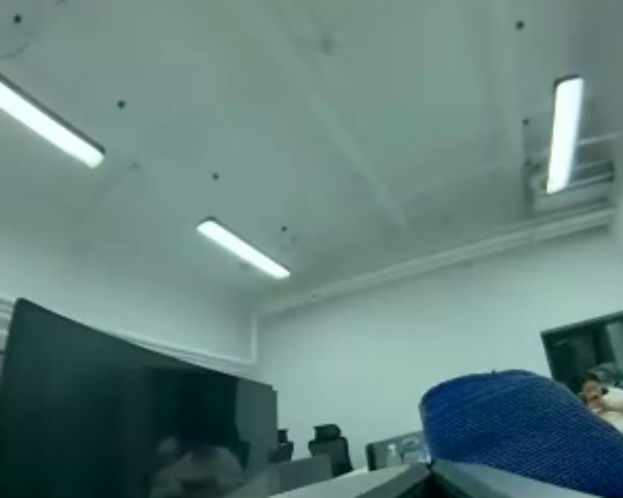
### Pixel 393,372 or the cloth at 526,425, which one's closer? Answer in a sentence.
The cloth at 526,425 is closest.

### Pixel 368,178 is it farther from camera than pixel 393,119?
Yes

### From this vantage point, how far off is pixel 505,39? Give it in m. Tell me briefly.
2.01 m from the camera.

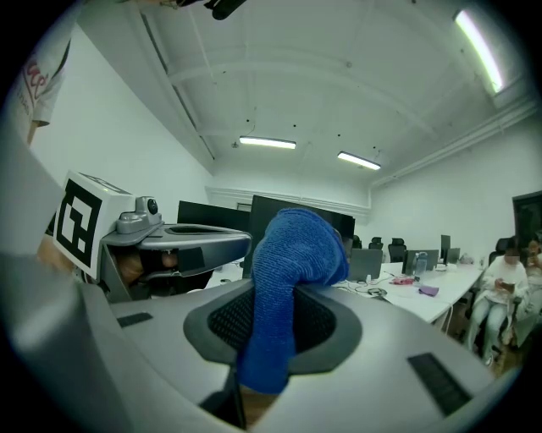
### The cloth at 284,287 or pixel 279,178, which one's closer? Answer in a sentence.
The cloth at 284,287 is closest.

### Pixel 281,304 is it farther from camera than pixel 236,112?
No

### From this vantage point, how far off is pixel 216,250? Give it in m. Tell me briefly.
0.10 m from the camera.

